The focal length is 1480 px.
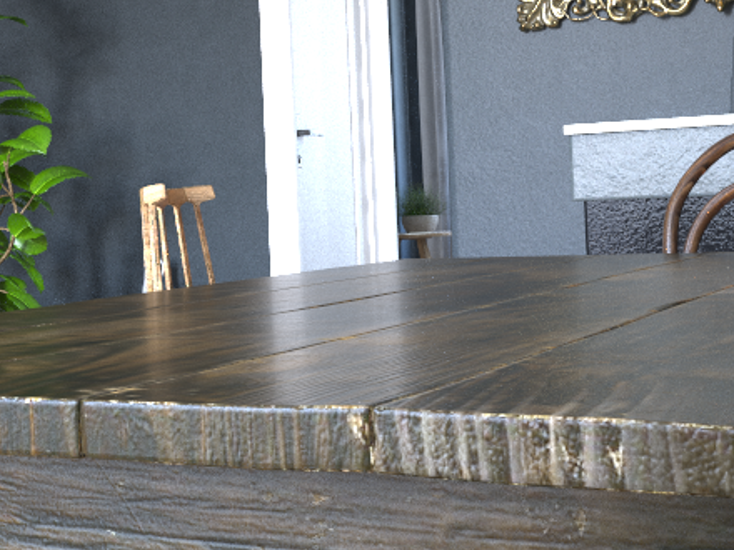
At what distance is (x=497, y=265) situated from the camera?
203 cm

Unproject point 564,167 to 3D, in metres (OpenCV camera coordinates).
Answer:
(0.52, -0.29, 4.00)

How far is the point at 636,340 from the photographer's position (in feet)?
3.11

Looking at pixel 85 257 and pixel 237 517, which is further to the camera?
pixel 85 257

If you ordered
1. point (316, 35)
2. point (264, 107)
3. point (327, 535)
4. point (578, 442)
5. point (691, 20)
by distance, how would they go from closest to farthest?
point (578, 442) < point (327, 535) < point (691, 20) < point (264, 107) < point (316, 35)

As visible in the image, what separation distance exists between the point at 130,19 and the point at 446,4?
6.92ft

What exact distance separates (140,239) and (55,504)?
498cm

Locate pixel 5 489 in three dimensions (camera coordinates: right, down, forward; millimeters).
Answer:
(-240, 143, 975)

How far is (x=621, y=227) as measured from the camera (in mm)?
3356

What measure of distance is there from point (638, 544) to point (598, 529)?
0.02 meters

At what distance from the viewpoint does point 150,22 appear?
5.80m

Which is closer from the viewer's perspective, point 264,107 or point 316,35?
point 264,107

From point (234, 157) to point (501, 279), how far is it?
407cm

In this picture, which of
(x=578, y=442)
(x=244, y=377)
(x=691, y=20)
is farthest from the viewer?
(x=691, y=20)

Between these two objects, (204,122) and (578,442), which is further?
(204,122)

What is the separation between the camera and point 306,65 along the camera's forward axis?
589 cm

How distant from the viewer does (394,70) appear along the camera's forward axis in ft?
33.8

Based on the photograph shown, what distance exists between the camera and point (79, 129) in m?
5.97

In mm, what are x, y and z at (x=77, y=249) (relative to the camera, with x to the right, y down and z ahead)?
(-1190, -104, 6012)

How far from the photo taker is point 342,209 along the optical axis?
618cm

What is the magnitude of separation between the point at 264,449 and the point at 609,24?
3.39m

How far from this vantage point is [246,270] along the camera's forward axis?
18.7 ft

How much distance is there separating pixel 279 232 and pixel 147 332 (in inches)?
176
